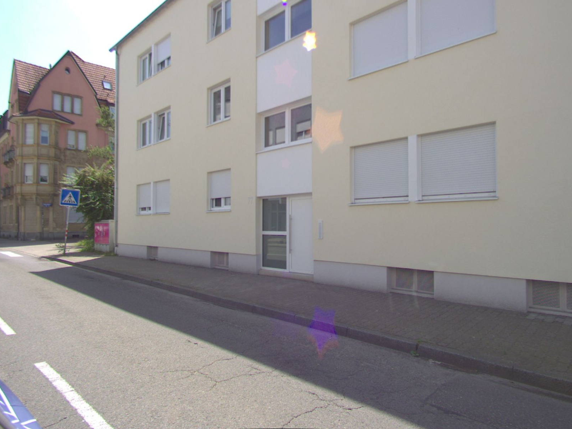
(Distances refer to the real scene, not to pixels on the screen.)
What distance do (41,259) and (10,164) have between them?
24.4 metres

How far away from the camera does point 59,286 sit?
30.4ft

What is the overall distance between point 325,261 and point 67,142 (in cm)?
3334

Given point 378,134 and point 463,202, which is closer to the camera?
point 463,202

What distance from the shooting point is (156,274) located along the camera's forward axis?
11089 millimetres

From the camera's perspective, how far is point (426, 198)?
6959 mm

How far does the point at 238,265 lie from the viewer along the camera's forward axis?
10.6 m

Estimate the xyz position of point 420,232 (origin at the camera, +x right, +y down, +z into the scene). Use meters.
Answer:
(2.60, 0.33, 6.89)

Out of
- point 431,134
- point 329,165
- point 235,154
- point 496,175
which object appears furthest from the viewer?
point 235,154

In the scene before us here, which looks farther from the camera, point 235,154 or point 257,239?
point 235,154

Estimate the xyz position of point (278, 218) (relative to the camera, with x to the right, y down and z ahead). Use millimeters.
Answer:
(-209, 100, 10044)

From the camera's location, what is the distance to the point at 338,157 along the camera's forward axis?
8.15m

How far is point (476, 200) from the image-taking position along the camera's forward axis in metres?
6.34

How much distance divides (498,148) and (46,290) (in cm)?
1015

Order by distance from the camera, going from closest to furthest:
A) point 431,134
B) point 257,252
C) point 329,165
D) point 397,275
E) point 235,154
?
point 431,134
point 397,275
point 329,165
point 257,252
point 235,154

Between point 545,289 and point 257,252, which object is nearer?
point 545,289

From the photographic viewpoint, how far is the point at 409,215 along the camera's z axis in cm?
705

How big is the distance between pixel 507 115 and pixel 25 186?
3665 cm

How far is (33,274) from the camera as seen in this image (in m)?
11.6

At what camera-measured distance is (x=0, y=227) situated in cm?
3942

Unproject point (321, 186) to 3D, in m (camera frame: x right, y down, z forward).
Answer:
(0.85, -0.66, 8.52)

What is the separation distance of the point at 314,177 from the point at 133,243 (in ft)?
33.1

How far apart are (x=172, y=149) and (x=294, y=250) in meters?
6.83
